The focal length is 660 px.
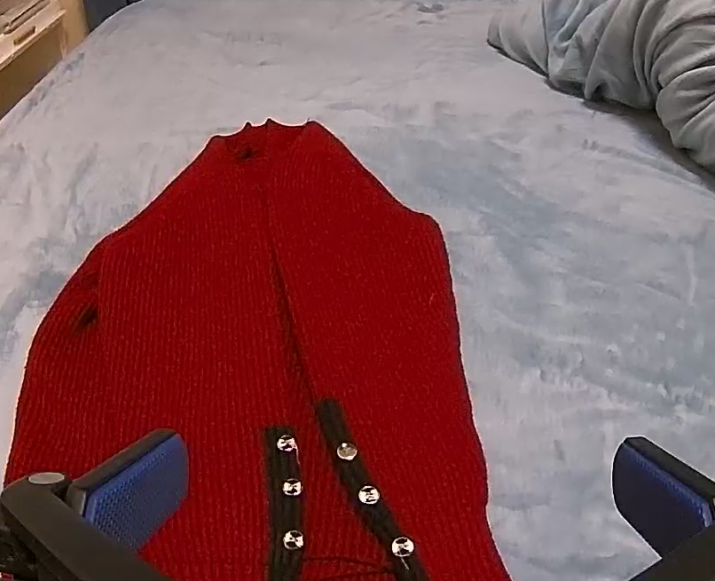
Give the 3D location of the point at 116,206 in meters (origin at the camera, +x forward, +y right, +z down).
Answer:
(0.709, -0.271, -0.094)

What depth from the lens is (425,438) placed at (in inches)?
17.11

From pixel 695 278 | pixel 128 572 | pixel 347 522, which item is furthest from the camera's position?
pixel 695 278

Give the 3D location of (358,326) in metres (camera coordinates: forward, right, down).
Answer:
(0.513, 0.001, 0.028)

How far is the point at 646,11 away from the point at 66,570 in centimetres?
91.4

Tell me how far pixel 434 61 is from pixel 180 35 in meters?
0.51

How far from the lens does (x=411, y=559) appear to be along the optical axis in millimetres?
356

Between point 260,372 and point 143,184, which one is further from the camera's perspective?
point 143,184

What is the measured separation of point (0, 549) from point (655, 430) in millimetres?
479

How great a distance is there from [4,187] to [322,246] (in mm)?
452

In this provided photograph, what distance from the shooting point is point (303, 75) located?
103.5 cm

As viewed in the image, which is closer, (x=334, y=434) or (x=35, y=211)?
(x=334, y=434)

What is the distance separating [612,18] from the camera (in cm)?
84.0

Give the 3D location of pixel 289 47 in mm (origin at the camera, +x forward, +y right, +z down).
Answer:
(1142, -127, -438)

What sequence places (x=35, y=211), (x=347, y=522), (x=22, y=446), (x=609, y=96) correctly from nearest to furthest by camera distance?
(x=347, y=522) → (x=22, y=446) → (x=35, y=211) → (x=609, y=96)

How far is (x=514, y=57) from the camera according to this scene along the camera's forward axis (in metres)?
1.12

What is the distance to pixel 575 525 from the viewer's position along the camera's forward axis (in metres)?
0.40

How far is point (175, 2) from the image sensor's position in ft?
4.51

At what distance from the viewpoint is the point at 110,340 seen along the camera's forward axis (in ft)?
1.64

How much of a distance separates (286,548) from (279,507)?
0.03 m

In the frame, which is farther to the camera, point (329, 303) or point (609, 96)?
point (609, 96)

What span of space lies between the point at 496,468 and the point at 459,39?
0.97 meters

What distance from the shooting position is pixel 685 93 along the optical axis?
2.465 feet
